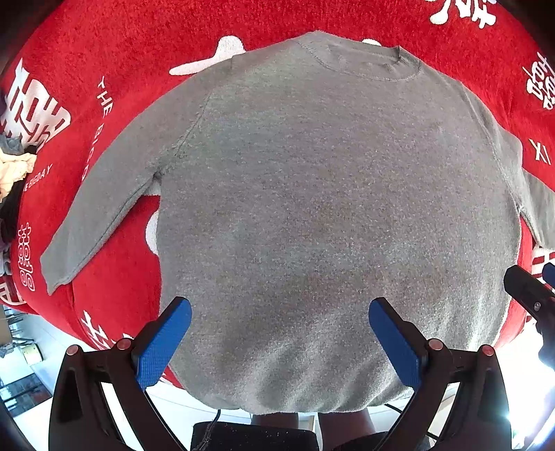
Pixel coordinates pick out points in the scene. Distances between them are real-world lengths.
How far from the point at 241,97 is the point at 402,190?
21.1 cm

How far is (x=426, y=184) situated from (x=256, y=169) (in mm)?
192

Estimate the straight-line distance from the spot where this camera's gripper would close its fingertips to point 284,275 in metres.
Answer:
0.07

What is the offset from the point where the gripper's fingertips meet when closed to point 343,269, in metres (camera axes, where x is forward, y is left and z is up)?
(0.064, -0.062, 0.004)

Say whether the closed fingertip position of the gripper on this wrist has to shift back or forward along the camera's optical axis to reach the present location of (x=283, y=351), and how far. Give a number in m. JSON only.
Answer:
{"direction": "forward", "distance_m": 0.047}

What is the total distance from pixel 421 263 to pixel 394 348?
157 millimetres

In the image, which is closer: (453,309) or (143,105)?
(453,309)

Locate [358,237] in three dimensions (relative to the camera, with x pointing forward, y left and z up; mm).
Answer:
(196, -77, 0)

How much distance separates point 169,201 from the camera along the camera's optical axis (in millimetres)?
213

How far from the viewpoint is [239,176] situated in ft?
0.68

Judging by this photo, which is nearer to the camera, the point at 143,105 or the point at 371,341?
the point at 371,341

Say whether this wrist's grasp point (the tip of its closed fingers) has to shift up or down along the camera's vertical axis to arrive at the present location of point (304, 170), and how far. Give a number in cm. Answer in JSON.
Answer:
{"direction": "up", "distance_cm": 10.1}

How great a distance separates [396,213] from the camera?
195mm

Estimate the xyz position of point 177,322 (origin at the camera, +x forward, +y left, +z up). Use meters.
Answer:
(0.091, 0.050, -0.042)

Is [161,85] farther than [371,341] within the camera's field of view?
Yes

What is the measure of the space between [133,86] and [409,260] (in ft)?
1.72

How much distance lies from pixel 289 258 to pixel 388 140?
0.17m

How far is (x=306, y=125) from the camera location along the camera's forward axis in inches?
8.24

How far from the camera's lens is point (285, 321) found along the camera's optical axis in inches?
7.31

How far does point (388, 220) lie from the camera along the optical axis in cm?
19.5

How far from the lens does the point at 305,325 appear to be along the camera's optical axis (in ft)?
0.60

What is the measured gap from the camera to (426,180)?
0.20m

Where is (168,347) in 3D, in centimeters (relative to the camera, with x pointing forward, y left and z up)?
(7.9, 5.0, -5.1)

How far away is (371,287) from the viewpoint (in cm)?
19.0

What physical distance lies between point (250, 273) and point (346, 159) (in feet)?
0.49
